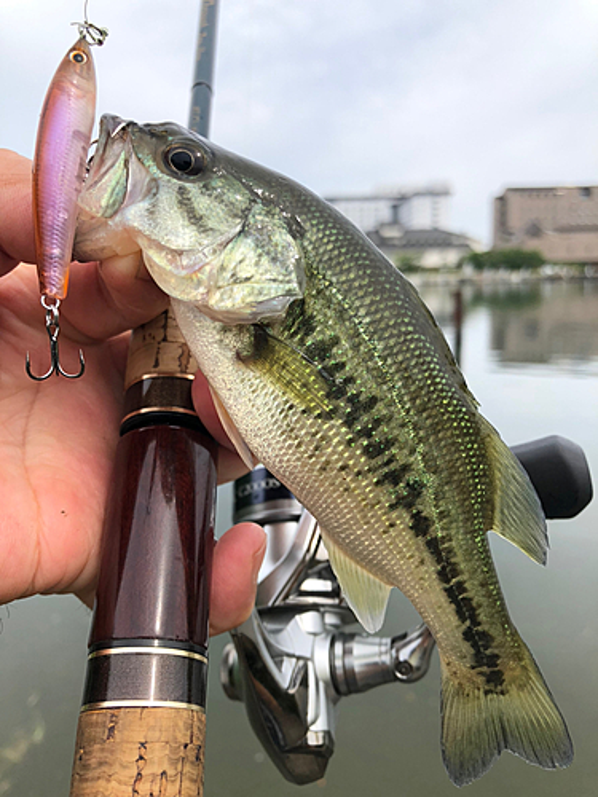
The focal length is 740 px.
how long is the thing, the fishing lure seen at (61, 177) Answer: 6.9 cm
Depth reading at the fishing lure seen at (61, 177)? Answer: 14.0 cm
